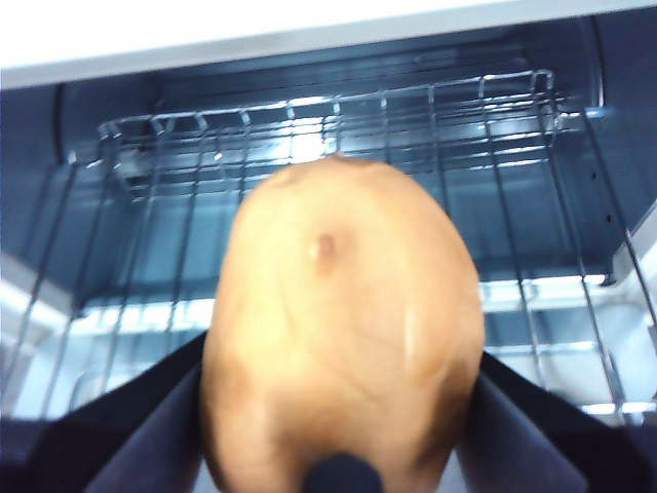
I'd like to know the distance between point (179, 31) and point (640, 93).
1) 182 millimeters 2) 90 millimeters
1
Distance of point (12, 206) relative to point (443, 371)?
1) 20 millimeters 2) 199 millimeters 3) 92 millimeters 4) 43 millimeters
2
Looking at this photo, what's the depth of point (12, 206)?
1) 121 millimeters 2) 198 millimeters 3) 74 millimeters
2
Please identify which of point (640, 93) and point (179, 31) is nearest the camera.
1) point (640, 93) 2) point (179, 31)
2
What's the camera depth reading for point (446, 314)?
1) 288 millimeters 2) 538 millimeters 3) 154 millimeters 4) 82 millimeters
4
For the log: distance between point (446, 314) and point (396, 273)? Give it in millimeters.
12 millimeters.
